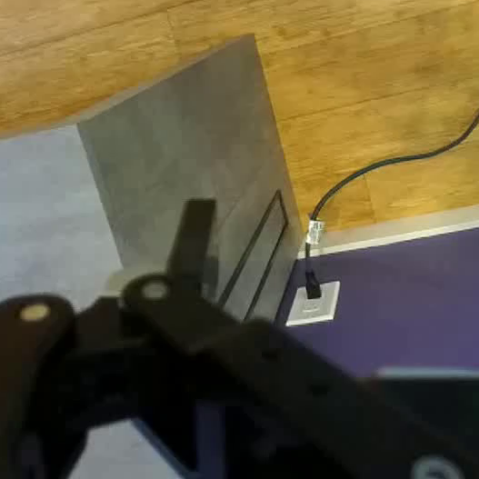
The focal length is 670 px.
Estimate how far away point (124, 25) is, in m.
1.289
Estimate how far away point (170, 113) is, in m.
0.805
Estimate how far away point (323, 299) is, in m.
1.111
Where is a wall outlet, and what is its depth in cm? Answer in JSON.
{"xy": [311, 312], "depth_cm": 108.2}
